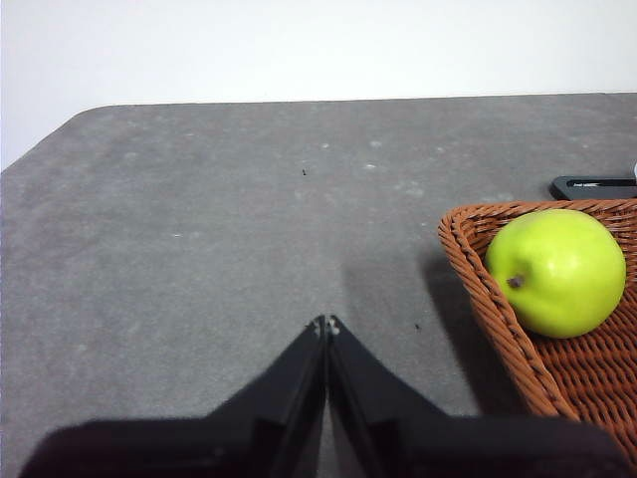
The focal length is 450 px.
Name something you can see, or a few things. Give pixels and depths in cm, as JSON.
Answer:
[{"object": "green apple", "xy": [556, 271], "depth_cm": 23.6}, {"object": "brown wicker basket", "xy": [498, 309], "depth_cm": 22.5}]

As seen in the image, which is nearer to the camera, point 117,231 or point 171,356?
point 171,356

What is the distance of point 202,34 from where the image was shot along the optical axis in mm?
686

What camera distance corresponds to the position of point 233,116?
0.69 metres

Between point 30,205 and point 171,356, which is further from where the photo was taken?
point 30,205

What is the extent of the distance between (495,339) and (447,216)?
0.11m

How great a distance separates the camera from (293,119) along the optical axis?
0.67 metres

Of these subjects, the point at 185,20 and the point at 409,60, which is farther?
the point at 409,60

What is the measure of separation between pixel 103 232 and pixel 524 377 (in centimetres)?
36.6

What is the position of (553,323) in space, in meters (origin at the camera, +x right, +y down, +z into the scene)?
(0.122, 0.045, 0.243)

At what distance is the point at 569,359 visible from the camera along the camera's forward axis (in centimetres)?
26.1

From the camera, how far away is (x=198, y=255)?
0.38 meters

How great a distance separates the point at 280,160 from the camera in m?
0.55

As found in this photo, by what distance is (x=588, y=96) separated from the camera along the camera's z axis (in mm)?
757

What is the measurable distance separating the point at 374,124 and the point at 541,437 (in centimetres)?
62.5

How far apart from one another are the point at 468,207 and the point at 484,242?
0.086 ft

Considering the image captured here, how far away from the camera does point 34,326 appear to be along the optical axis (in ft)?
1.01

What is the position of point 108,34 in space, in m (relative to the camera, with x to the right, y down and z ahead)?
(-0.324, -0.306, 0.677)
